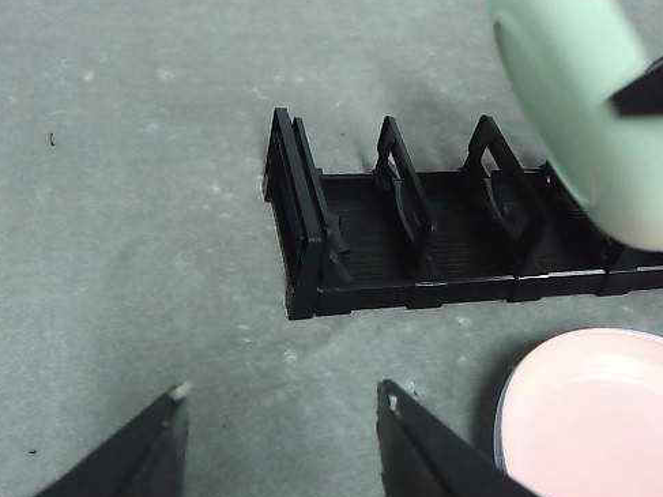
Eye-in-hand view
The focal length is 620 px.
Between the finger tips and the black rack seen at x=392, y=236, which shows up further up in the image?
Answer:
the black rack seen at x=392, y=236
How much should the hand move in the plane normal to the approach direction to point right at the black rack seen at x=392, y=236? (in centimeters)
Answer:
7.8 cm right, 7.5 cm down
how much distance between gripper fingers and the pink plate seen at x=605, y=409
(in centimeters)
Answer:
33.5 cm
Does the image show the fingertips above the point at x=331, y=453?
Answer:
yes
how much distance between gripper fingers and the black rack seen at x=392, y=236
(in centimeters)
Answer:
34.0 cm
